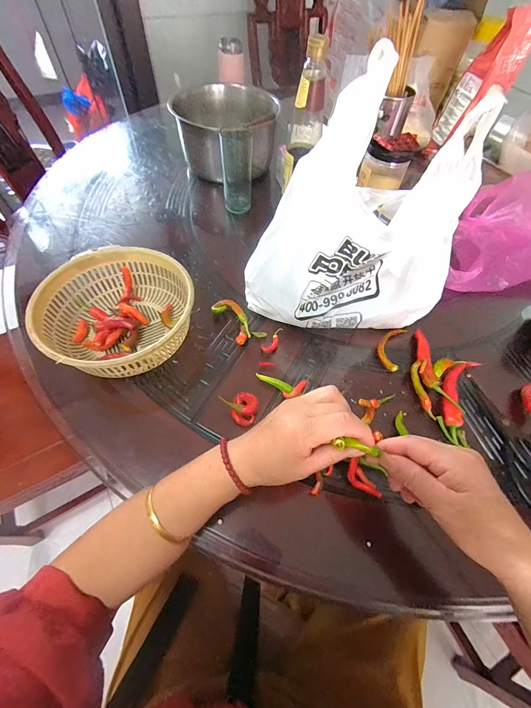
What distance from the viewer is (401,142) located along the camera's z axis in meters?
0.542

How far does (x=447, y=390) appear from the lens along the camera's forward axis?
1.330ft

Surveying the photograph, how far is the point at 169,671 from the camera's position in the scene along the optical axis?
36.9 centimetres

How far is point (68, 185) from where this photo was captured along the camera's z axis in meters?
0.641

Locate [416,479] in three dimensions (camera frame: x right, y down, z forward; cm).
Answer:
(11.6, 9.6, 22.6)

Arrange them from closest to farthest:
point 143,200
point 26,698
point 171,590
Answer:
point 26,698 → point 171,590 → point 143,200

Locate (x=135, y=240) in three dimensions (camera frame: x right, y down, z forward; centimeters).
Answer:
(-24.4, -21.4, 55.4)

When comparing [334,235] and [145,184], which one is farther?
[145,184]

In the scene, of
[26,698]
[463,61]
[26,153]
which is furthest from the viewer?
[26,153]

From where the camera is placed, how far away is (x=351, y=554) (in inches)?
16.10

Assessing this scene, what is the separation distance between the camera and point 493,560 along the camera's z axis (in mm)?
196

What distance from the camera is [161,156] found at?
2.331 feet

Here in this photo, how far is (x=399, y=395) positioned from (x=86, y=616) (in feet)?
1.335

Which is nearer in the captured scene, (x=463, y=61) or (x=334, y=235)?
(x=334, y=235)

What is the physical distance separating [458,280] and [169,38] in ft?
5.904

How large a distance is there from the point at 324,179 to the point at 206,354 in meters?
0.264

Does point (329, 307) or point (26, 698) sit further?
point (329, 307)

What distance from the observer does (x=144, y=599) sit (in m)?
0.436

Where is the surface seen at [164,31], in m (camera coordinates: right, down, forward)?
(-0.464, -1.484, 1.355)

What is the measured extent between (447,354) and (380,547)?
0.296m

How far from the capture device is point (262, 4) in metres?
1.249

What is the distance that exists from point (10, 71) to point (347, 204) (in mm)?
1503

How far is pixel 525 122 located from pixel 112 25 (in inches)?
65.09
